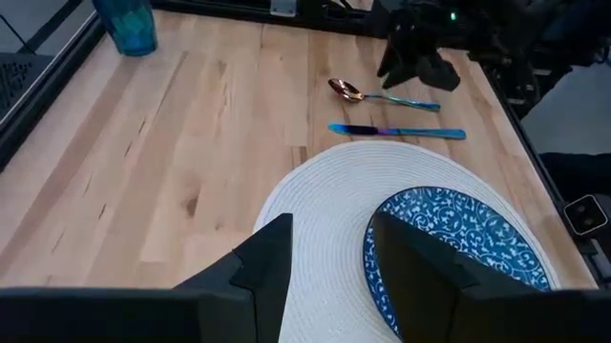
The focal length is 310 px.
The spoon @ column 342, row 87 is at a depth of 50.8 centimetres.
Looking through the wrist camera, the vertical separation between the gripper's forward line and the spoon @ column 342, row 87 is 1.7 centimetres up.
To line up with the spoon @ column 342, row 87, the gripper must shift right.
